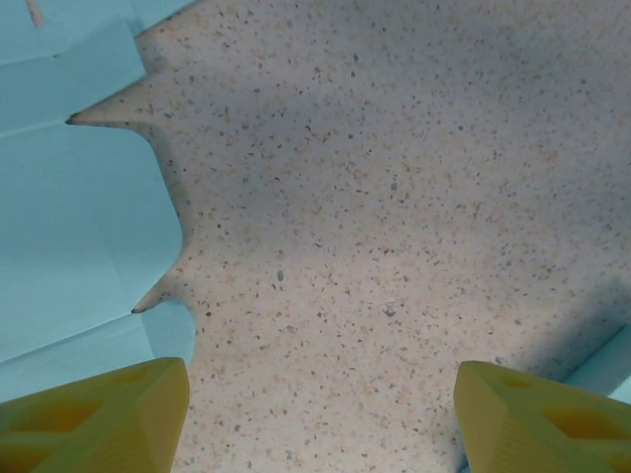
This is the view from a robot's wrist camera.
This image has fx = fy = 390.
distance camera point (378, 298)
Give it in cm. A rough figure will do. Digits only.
22
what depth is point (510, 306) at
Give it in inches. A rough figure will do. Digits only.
9
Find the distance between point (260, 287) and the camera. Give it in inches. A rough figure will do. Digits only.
8
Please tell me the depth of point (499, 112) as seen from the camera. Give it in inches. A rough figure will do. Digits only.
10
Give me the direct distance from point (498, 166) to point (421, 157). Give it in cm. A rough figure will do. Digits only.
5
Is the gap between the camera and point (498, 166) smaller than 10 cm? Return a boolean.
False
